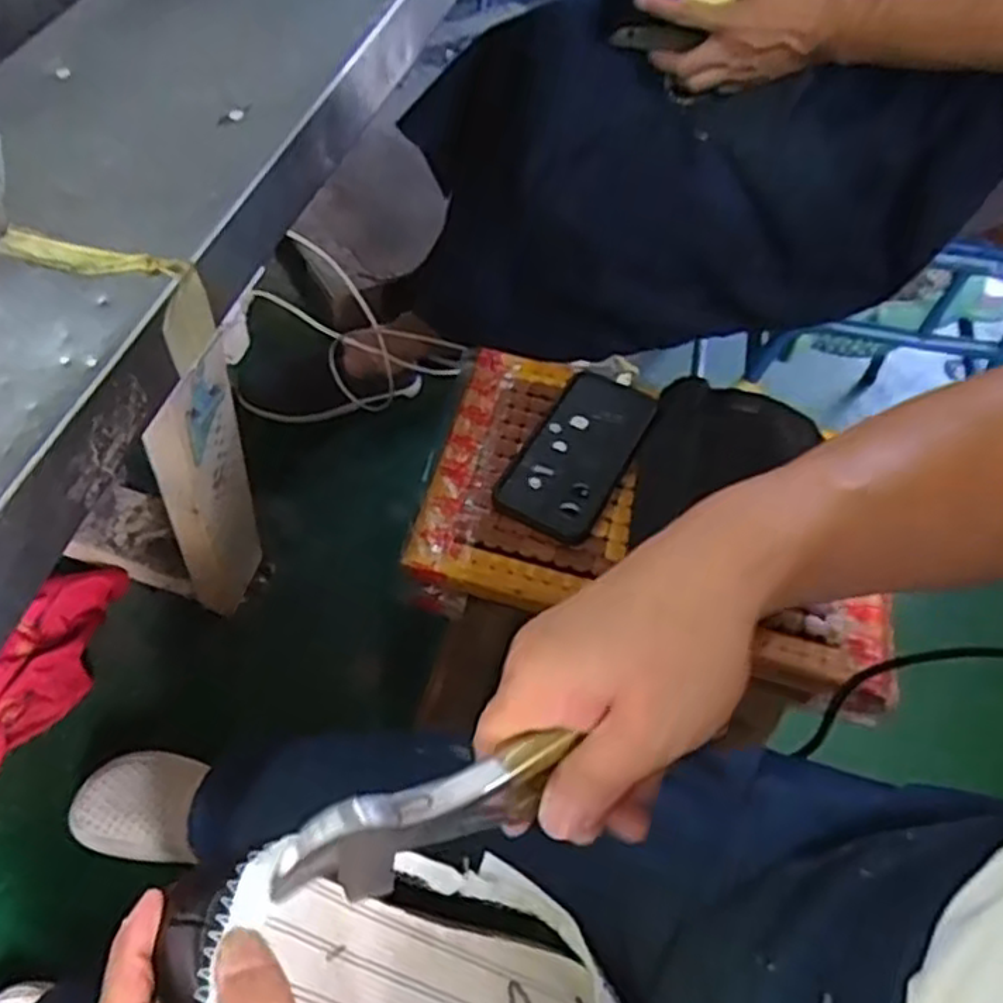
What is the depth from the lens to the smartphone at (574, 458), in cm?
69.5
